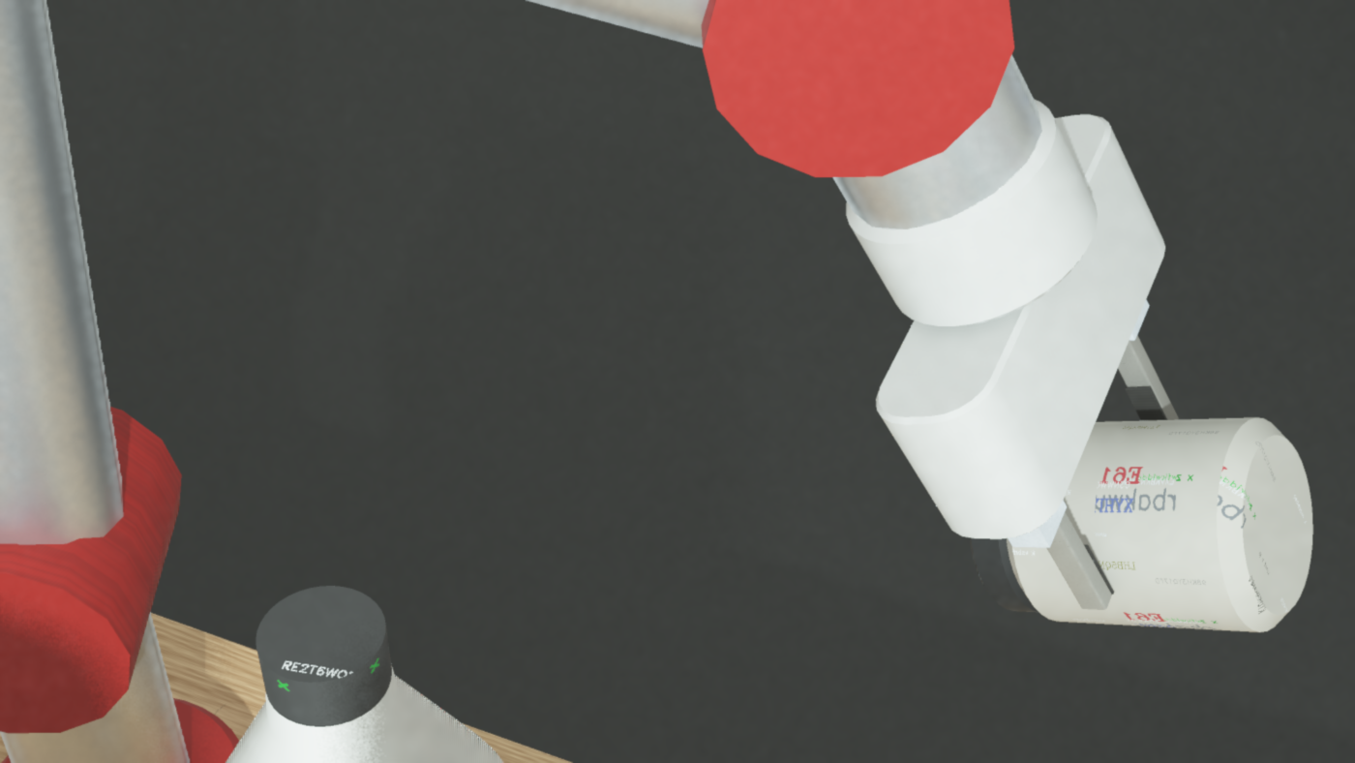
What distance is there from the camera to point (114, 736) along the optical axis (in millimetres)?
648

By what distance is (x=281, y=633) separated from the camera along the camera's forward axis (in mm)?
410

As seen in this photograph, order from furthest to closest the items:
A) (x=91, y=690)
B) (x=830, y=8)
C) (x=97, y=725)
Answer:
(x=97, y=725), (x=91, y=690), (x=830, y=8)

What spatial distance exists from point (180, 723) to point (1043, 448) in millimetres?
399

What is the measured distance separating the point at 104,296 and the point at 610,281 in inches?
22.85

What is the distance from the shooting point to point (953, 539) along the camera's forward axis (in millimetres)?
1732

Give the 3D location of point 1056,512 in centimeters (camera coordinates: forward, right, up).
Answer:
(56.4, 12.2, -4.2)

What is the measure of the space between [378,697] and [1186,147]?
2.049 metres

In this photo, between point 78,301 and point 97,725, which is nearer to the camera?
point 78,301

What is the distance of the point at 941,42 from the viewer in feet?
1.516

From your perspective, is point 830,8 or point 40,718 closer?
point 830,8

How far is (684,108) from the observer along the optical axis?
2.346 metres

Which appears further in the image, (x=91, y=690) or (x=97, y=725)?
(x=97, y=725)

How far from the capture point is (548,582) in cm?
168.0

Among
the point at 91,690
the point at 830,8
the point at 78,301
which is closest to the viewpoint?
the point at 830,8

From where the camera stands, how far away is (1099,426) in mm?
621

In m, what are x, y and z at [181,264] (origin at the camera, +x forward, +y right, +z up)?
(2.063, -0.583, 0.137)

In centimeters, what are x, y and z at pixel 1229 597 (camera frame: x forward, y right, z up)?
(57.1, 18.0, -7.0)

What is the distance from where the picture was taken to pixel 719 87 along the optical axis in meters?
0.469

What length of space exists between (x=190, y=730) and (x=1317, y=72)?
6.924 feet

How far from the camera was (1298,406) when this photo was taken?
1894 mm

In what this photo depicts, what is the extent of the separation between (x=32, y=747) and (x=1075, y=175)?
1.387 feet

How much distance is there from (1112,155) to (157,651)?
392 millimetres
